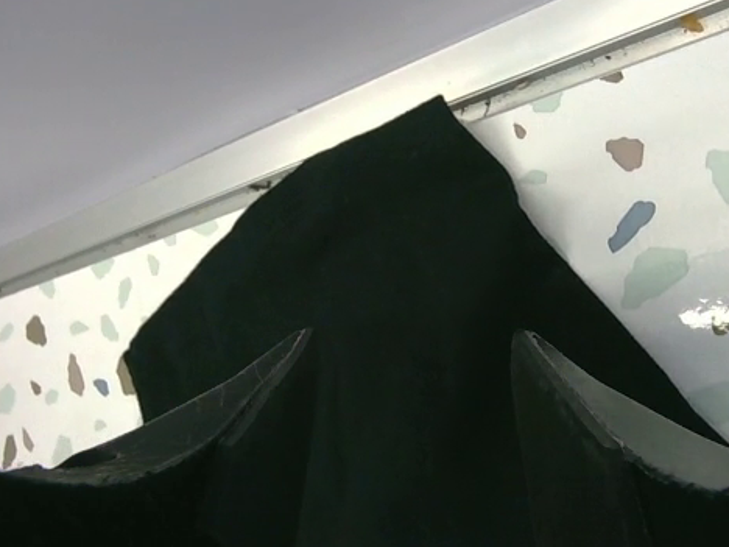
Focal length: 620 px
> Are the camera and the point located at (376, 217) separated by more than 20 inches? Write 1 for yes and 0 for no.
0
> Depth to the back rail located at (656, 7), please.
Approx. 6.6 inches
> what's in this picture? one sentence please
a dark piece of cloth lies on a white surface with a speckled, terrazzo-like pattern, next to a pale rail, with two dark gripper fingers reaching in from the bottom.
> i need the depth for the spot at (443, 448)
Approx. 7.4 inches
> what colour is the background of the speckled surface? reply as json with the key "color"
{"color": "white"}
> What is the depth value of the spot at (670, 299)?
Approx. 6.1 inches
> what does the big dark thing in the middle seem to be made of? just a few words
some kind of fabric
